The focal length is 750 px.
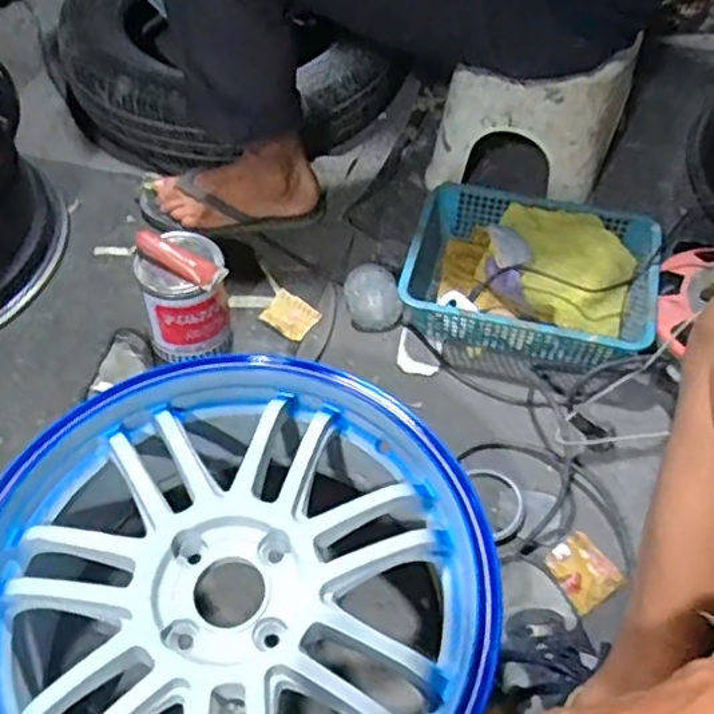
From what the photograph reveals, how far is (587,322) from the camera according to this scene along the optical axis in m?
0.902

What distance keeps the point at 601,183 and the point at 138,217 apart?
672 millimetres

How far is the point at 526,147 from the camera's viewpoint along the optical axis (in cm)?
108.1

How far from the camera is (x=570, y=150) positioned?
95.8 centimetres

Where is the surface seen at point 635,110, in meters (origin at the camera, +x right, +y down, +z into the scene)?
(0.431, -0.382, 1.154)

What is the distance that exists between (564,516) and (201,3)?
2.160 ft

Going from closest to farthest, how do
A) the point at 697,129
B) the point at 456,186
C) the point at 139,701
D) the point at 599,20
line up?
the point at 139,701 → the point at 599,20 → the point at 456,186 → the point at 697,129

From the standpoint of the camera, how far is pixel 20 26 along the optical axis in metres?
1.297

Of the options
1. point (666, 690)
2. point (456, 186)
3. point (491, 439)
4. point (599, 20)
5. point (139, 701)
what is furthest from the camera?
point (456, 186)

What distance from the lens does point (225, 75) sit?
81.4 cm

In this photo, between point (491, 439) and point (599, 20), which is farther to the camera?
point (491, 439)

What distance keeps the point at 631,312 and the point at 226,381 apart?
51.4 centimetres

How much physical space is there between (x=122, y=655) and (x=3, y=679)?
9.2cm

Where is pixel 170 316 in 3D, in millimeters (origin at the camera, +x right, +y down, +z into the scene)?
(-214, -47, 858)

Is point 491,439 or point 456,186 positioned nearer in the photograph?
point 491,439

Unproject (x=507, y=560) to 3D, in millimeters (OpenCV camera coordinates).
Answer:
(151, 205, 749)

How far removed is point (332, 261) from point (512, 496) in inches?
15.93

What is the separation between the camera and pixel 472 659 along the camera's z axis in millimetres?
572

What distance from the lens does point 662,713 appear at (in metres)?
0.391

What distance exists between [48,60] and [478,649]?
114.4 cm

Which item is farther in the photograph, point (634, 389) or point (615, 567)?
point (634, 389)

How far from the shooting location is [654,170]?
1098 millimetres

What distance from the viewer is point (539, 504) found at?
2.714 feet
